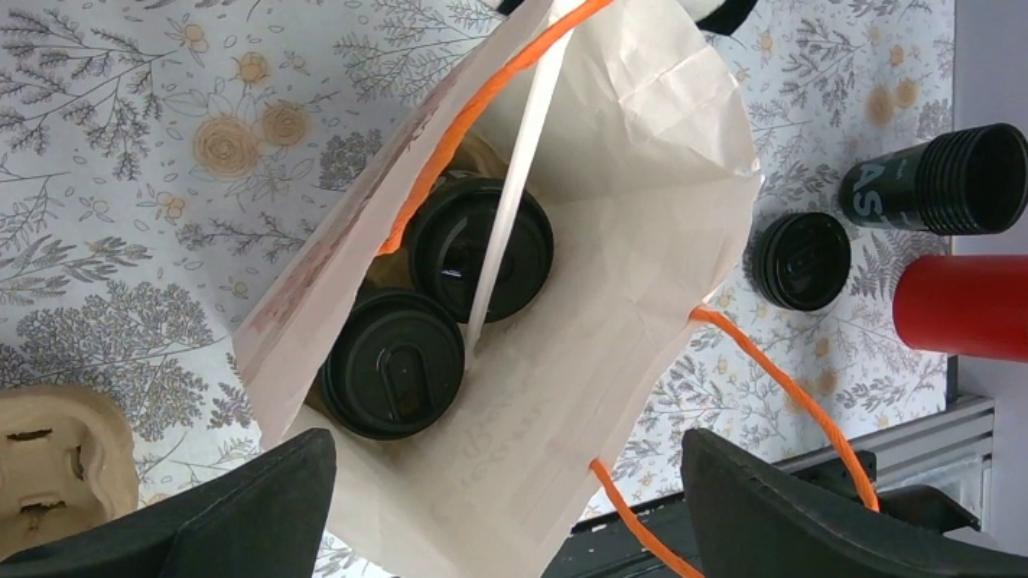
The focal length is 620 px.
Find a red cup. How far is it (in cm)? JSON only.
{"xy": [978, 302], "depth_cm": 59.8}
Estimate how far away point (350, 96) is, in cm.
43.6
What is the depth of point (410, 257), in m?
0.362
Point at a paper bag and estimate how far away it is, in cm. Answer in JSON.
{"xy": [459, 499], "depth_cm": 30.6}
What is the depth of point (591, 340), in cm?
30.6
